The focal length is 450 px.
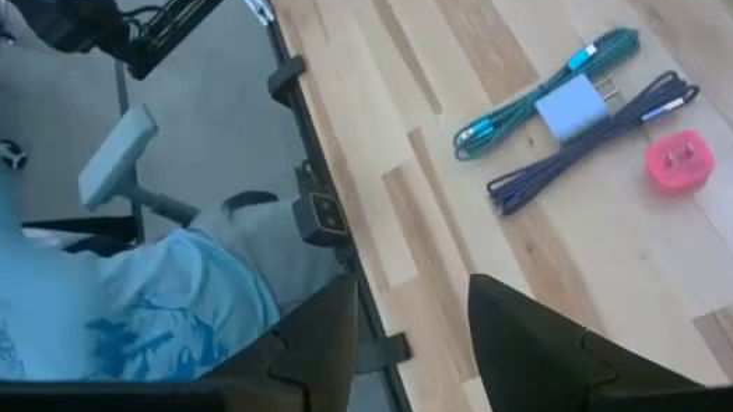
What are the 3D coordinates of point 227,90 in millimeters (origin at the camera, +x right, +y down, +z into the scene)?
(-598, -498, 1952)

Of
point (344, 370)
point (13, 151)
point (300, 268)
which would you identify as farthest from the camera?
point (13, 151)

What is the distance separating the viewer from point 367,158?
1.595 ft

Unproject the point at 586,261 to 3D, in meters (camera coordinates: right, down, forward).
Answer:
(0.174, 0.044, 0.354)

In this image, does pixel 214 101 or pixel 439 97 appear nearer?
pixel 439 97

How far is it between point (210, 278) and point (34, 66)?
3785 millimetres

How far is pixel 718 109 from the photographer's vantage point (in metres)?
0.327

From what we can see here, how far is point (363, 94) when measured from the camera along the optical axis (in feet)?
1.665

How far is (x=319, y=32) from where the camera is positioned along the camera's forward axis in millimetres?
565

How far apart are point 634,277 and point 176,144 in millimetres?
2064

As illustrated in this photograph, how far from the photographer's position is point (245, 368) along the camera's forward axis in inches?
2.39

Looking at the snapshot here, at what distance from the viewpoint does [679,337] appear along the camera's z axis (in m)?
0.313

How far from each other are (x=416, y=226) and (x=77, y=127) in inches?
117.27

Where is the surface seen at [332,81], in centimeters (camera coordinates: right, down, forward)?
(-4.0, -14.7, 53.6)

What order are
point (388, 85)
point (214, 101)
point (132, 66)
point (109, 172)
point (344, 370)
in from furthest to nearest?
point (214, 101) > point (109, 172) > point (132, 66) > point (388, 85) > point (344, 370)

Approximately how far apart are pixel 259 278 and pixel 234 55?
5.455 feet

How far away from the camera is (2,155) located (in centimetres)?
309.0

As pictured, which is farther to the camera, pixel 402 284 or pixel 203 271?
pixel 203 271

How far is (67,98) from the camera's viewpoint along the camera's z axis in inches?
114.69

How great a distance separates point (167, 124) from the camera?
2.151 metres

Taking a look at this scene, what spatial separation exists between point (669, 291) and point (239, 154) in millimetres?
1680

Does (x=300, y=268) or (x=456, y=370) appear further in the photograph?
(x=300, y=268)
